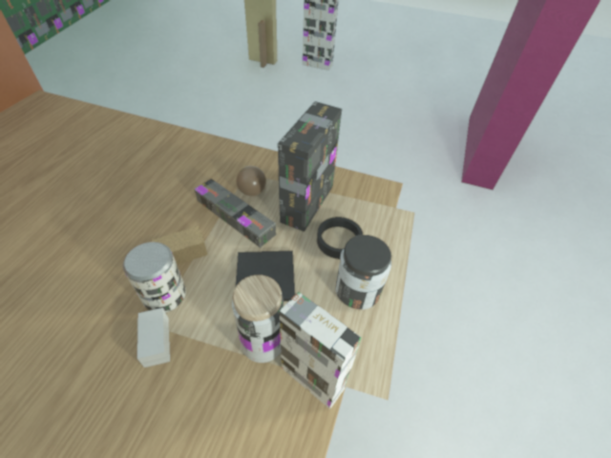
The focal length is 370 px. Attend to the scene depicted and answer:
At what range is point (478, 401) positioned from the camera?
1.41 m

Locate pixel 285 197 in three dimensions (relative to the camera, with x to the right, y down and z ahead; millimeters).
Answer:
(-38, -62, 713)

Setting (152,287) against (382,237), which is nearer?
(152,287)

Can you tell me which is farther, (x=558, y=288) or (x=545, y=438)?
(x=558, y=288)

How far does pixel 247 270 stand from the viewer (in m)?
0.69

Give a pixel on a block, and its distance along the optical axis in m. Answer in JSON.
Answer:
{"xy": [153, 338], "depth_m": 0.567}

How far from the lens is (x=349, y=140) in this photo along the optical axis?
8.125 ft

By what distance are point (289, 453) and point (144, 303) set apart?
0.33 metres

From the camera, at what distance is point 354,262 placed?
573 millimetres

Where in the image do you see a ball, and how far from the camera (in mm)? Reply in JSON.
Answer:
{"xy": [251, 180], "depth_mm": 780}

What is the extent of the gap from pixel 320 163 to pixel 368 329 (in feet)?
1.03

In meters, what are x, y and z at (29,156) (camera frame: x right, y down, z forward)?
(-0.670, -0.175, 0.893)

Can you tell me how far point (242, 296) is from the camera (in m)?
0.49

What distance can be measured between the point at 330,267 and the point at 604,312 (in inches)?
65.41

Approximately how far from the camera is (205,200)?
78.0 centimetres

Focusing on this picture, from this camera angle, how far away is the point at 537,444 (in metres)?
1.32

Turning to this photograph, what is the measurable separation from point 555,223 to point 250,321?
2.13 meters

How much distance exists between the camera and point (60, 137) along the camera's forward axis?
0.95 meters

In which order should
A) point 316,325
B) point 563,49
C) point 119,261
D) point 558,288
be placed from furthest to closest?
point 558,288, point 563,49, point 119,261, point 316,325

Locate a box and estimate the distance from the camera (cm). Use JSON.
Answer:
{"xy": [307, 164], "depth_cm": 63.1}
